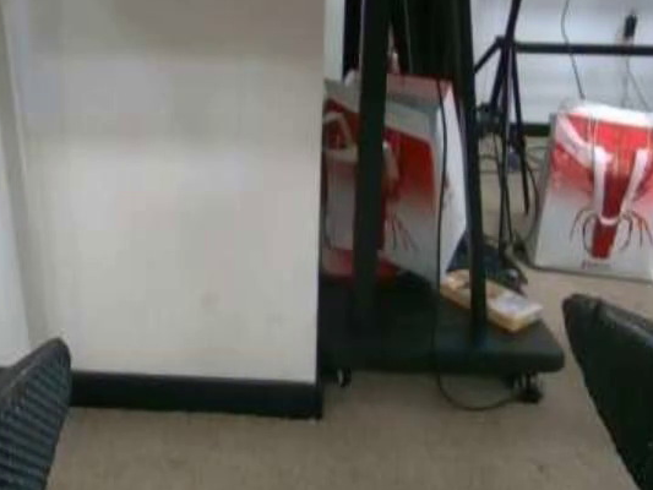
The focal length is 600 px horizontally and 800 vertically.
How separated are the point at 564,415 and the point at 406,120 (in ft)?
1.476

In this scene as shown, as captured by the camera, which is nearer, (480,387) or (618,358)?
(618,358)

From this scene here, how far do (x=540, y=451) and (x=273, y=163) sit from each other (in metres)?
0.520

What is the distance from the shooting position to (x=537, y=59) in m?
2.797

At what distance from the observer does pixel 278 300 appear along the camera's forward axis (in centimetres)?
90.7

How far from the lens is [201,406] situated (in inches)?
36.93

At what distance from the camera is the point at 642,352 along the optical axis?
0.326 feet

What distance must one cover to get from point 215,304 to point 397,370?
1.061 ft

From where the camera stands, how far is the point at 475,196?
3.314ft

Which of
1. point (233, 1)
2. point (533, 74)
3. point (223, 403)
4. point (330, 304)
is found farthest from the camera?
point (533, 74)

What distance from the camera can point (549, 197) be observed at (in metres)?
1.506

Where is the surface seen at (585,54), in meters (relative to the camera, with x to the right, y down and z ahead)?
(1.080, -0.593, 2.644)

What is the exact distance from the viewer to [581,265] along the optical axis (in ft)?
4.990

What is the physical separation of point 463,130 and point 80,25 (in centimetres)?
60.2

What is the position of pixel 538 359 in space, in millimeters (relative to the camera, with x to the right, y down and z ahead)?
(347, 144, 1009)

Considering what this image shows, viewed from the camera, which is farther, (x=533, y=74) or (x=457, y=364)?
(x=533, y=74)

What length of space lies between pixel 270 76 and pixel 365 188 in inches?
9.51

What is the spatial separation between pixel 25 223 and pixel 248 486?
0.421m

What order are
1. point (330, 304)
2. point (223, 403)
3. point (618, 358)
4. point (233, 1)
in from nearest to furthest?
point (618, 358)
point (233, 1)
point (223, 403)
point (330, 304)

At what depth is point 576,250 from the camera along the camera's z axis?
1.514 meters

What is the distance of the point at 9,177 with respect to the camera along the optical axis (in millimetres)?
760

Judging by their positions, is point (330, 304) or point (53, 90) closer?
point (53, 90)

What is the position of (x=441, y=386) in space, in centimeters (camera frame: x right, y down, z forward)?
(20.0, 18.6, 104.9)
